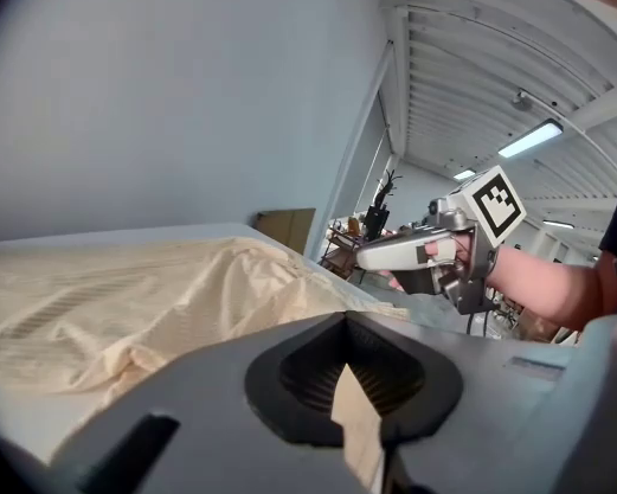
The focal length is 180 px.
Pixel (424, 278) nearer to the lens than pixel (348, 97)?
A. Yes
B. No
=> A
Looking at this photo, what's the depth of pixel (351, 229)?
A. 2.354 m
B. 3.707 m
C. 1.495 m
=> A
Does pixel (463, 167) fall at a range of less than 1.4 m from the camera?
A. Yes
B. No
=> B
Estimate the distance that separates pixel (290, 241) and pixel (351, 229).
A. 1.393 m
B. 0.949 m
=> A
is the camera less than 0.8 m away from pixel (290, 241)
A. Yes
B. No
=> B
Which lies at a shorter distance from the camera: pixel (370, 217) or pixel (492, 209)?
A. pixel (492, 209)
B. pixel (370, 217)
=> A
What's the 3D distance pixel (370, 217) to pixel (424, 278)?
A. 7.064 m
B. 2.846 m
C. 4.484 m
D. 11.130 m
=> B
